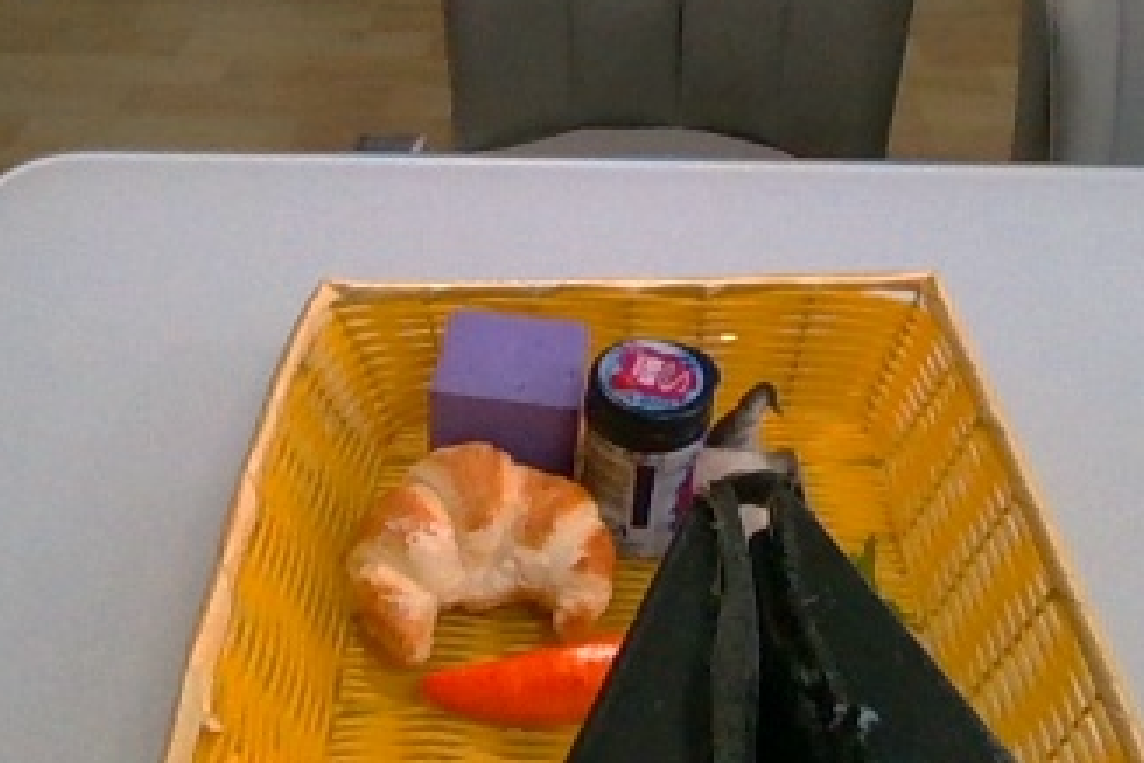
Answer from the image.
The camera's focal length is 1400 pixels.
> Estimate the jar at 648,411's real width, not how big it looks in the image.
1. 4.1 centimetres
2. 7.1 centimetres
1
